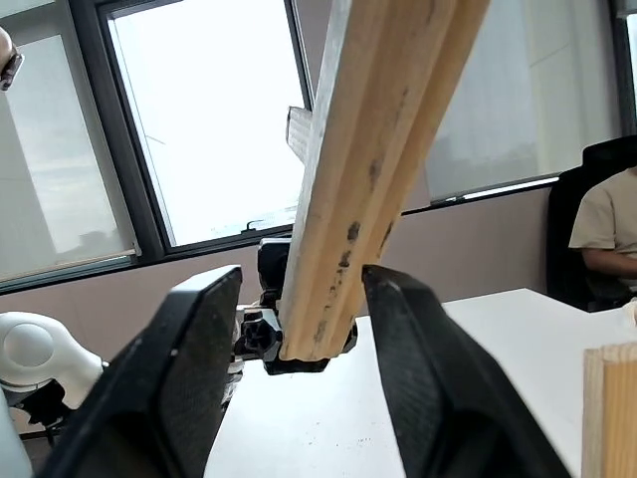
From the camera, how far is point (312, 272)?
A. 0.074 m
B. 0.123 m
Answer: B
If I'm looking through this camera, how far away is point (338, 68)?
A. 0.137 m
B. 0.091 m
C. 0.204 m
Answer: B
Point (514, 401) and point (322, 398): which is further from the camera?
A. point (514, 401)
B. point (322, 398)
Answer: B
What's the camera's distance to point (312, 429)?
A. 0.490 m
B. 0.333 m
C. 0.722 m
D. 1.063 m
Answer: A
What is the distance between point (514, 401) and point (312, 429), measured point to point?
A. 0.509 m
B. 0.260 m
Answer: A
